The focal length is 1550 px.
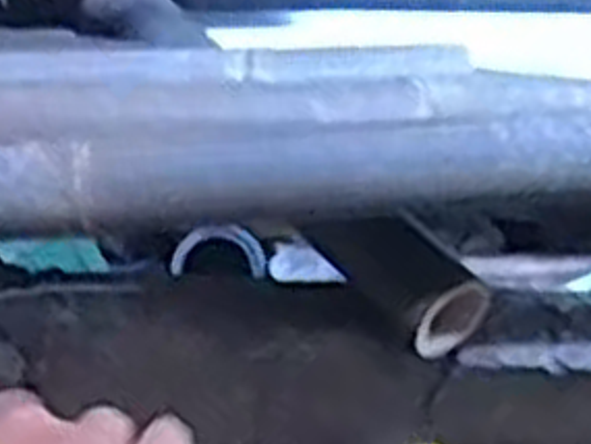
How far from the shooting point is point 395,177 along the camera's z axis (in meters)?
1.138

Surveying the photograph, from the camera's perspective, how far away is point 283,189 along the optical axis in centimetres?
113.6

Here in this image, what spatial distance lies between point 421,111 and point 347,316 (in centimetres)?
24.2

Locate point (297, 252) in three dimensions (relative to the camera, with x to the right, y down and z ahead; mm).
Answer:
(2, 38, 1966)

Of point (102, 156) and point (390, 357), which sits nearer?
point (102, 156)

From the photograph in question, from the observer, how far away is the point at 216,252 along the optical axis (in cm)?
187.1

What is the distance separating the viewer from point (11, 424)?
51.2 cm

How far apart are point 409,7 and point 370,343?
52.5 centimetres

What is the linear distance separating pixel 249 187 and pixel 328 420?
322 millimetres

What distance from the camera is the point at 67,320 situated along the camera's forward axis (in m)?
1.336

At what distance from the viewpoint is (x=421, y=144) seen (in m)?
1.146

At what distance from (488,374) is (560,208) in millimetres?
707

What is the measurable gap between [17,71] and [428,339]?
15.89 inches

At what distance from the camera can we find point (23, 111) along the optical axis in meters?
1.152

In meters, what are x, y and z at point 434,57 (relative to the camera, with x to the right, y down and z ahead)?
(0.117, -0.139, 1.327)

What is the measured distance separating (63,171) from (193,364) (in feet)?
0.944

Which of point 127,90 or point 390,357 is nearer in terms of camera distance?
point 127,90

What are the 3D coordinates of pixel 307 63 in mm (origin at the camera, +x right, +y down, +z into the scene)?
(10, -133, 1304)

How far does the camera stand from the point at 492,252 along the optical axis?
6.774ft

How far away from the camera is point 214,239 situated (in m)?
1.873
